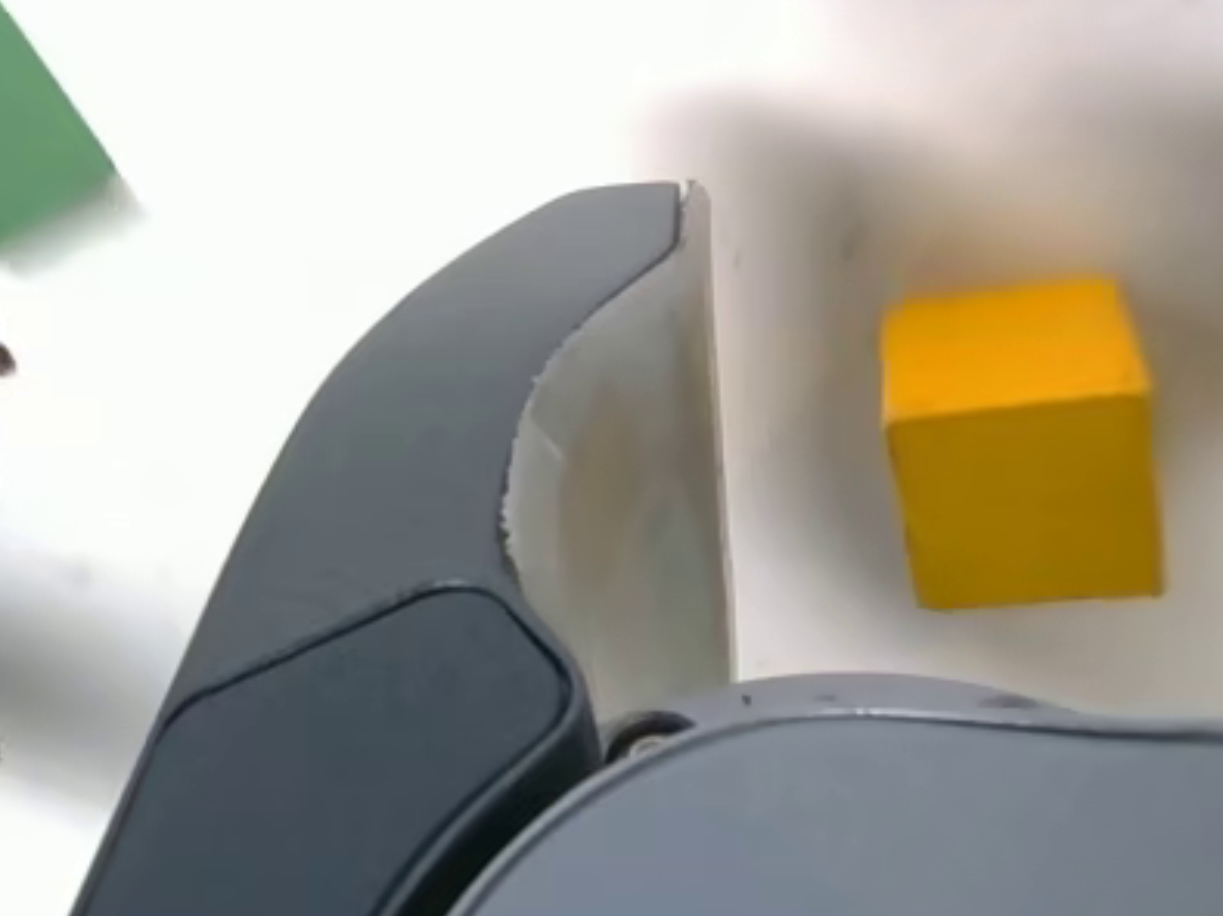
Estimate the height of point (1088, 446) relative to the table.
4.6 centimeters
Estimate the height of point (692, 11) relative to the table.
0.0 centimeters
